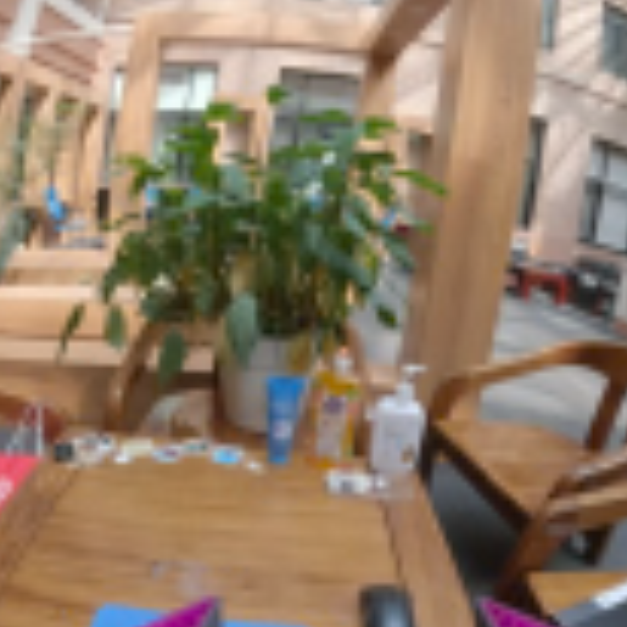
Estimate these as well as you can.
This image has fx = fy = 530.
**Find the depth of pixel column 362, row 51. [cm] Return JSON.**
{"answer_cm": 461.7}

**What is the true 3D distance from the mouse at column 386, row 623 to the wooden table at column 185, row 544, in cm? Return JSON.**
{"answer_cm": 30.3}

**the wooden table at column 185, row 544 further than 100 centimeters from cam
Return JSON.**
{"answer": false}

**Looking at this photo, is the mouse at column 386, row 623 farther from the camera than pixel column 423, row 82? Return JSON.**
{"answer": false}

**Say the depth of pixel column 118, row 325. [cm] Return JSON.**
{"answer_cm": 144.2}

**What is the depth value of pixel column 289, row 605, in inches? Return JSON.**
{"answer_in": 22.6}

